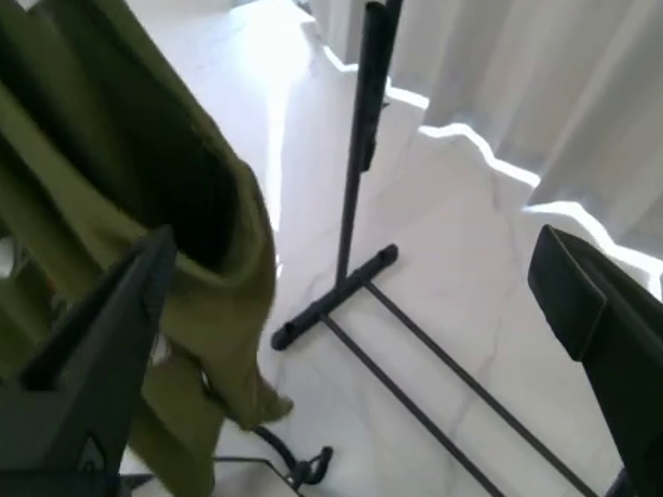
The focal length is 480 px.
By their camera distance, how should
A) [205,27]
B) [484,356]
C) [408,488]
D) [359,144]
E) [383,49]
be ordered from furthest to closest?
[205,27]
[484,356]
[408,488]
[359,144]
[383,49]

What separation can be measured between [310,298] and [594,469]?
71.5cm

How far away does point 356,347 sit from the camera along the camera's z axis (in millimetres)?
1112

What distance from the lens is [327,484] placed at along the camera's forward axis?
96.1cm

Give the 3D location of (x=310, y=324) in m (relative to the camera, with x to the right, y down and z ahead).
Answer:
(-0.049, 0.177, 1.124)

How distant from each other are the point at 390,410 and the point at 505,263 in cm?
50.1

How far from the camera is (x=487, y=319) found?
117.7 cm

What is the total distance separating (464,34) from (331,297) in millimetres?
775

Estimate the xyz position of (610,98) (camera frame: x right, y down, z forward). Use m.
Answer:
(0.620, -0.333, 1.076)

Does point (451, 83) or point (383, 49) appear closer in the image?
point (383, 49)

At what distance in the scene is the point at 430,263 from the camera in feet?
4.12

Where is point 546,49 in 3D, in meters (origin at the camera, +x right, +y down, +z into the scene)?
(0.506, -0.468, 1.138)

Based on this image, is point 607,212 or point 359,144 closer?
point 359,144

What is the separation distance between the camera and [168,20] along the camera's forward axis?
1738 mm

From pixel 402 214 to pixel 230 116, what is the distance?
2.045 feet

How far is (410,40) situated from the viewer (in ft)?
4.72

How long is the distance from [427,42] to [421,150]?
0.31 meters

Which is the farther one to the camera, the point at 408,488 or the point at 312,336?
the point at 312,336

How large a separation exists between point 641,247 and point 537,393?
50.3 cm

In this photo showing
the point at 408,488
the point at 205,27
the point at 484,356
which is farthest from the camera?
the point at 205,27

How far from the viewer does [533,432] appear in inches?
40.90

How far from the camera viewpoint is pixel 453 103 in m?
1.43

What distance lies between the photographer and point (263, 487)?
0.74 metres
